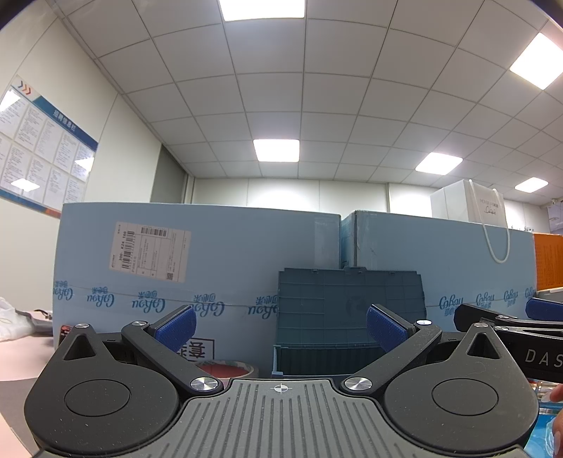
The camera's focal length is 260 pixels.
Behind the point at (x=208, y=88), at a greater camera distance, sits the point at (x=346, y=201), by 2.04 m.
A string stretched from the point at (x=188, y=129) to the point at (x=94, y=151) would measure 1.29 m.
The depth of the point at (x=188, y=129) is 2.87 m.
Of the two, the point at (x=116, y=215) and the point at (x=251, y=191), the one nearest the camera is the point at (x=116, y=215).
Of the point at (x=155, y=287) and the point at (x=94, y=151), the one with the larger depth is the point at (x=94, y=151).
